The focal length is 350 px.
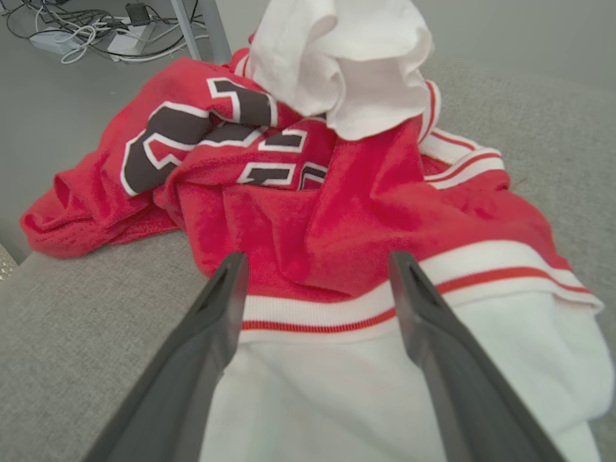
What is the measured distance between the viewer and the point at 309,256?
13.2 centimetres

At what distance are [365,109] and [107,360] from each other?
0.488 feet

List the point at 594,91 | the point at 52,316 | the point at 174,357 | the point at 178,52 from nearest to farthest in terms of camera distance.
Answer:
1. the point at 174,357
2. the point at 52,316
3. the point at 594,91
4. the point at 178,52

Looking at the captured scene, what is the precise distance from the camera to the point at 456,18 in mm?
519

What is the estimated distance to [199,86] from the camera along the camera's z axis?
0.142m

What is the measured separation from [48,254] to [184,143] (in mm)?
115

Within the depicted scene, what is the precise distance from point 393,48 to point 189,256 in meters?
0.127

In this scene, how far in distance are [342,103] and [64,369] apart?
0.160 m

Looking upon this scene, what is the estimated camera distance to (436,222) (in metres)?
0.116

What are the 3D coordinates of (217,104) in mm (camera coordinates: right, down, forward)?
(-35, -49, 137)

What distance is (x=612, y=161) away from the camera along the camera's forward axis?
6.62 inches

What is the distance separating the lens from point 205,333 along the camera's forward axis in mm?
75

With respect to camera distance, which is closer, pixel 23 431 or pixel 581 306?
pixel 581 306

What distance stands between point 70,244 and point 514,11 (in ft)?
1.947

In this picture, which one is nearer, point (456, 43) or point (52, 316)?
point (52, 316)

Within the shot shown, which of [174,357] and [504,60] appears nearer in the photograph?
[174,357]

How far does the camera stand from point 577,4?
0.424 m

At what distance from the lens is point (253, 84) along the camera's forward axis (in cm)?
14.8

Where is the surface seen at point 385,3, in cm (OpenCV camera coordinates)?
(3.2, -9.6, 14.5)

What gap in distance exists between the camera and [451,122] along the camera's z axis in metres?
0.202

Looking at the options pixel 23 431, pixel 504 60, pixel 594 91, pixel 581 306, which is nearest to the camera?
pixel 581 306

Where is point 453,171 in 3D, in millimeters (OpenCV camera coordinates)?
(69, -29, 164)

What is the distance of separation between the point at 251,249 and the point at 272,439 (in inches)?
2.66
